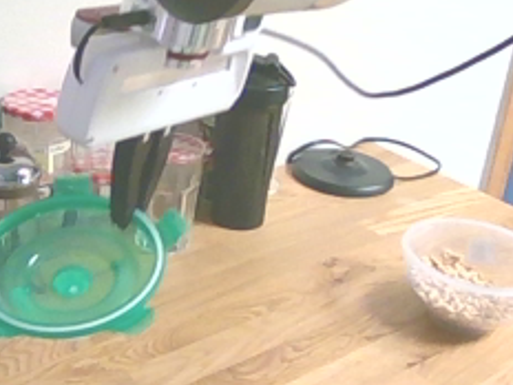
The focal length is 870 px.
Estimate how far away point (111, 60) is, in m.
0.616
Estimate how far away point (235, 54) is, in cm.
73.6
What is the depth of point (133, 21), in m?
0.632
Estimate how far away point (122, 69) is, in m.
0.629
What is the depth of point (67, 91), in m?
0.635
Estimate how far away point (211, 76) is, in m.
0.721
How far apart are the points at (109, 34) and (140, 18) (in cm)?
3.0
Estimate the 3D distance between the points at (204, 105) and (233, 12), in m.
0.222
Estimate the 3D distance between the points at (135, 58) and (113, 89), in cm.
2.8
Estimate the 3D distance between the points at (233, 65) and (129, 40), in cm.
13.8
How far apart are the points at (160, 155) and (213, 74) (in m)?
0.081
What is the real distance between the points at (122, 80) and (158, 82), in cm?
4.0
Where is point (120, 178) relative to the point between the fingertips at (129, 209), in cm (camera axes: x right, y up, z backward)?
-0.7, 2.6, 2.1
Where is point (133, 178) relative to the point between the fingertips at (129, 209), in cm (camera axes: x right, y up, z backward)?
0.5, 2.6, 3.4
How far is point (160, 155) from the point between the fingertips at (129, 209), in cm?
5.9
